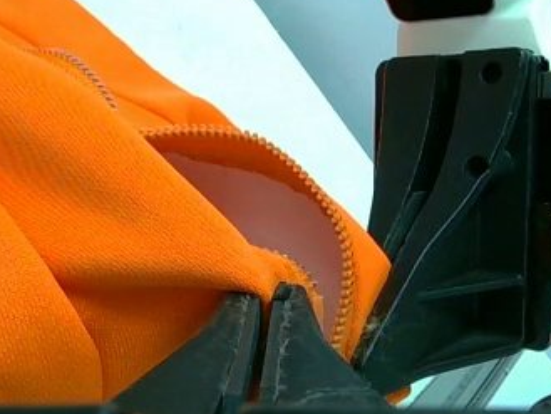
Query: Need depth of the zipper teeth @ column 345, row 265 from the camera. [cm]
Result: 16.9
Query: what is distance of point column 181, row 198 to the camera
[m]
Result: 0.135
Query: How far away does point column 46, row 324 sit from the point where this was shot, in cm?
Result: 12.3
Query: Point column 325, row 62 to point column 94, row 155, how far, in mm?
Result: 701
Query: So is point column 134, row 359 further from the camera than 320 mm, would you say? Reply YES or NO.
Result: NO
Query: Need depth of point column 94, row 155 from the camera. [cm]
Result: 13.7
